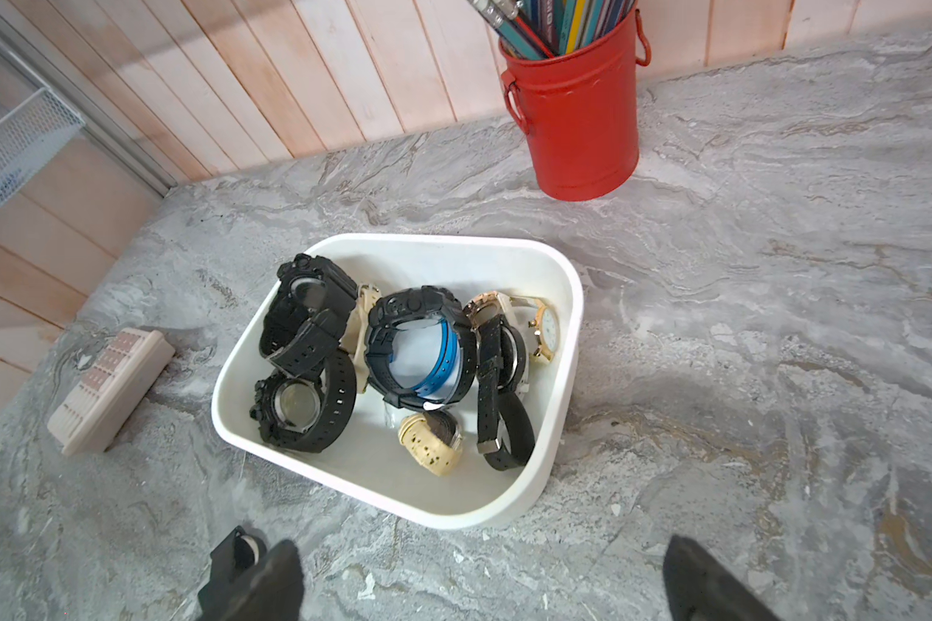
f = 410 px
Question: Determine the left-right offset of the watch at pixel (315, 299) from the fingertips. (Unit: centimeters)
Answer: 13.1 centimeters left

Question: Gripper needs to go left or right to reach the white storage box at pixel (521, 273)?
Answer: right

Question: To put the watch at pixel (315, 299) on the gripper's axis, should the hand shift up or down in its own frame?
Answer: down

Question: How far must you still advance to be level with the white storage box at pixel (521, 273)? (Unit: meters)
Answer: ~0.204 meters

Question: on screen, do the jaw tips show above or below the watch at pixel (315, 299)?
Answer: below

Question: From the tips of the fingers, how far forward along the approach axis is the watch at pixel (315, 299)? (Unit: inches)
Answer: ~8.6 inches

